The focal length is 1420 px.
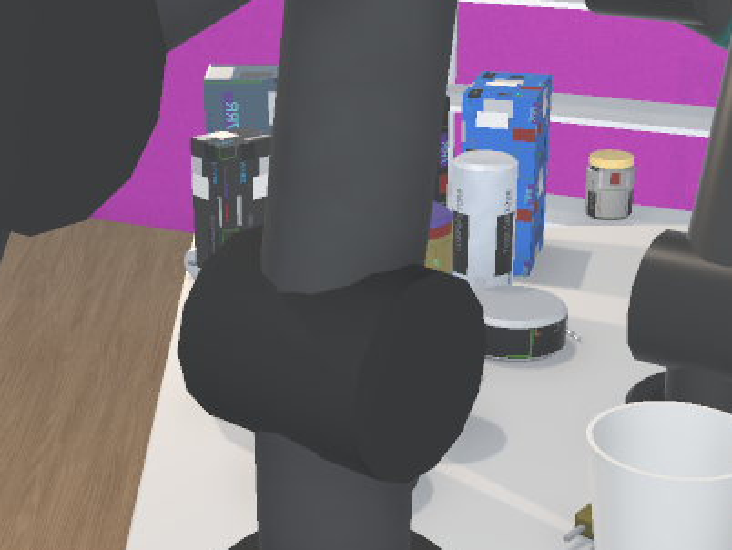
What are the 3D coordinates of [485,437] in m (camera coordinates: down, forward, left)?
(0.113, 0.982, -0.082)

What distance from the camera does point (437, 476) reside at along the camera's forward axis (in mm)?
929

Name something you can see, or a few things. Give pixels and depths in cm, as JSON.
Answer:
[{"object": "cup", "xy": [669, 521], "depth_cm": 70.3}, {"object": "can", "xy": [523, 323], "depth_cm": 109.3}]

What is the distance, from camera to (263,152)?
0.970 meters

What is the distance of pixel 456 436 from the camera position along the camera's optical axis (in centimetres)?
70.6

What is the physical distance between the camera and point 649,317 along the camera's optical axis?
3.010 feet

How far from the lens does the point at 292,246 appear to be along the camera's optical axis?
2.172ft

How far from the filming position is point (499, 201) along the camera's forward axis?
45.18 inches

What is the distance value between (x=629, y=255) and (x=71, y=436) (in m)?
1.791

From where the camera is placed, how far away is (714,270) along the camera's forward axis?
35.53 inches

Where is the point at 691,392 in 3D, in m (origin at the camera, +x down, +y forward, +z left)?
(0.076, 0.928, -0.211)

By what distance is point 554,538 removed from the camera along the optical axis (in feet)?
2.807
